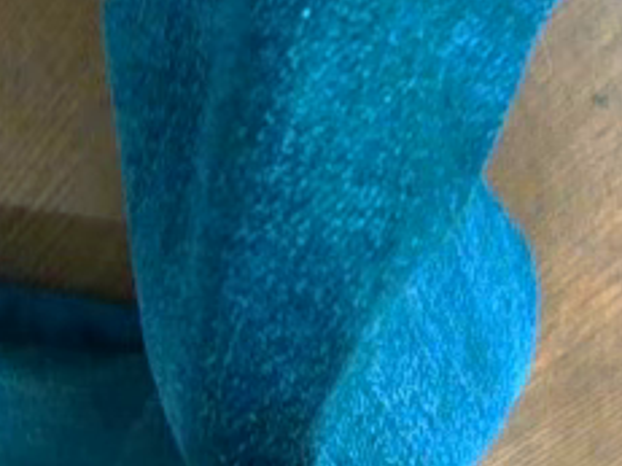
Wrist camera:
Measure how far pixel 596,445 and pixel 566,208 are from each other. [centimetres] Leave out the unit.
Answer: 6.1
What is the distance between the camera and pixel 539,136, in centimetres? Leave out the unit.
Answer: 17.6
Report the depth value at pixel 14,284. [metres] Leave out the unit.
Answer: 0.207
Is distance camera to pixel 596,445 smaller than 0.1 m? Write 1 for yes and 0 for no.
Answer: 0
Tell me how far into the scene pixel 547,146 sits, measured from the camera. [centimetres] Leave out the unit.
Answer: 17.7
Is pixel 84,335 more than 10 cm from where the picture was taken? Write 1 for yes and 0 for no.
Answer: 1
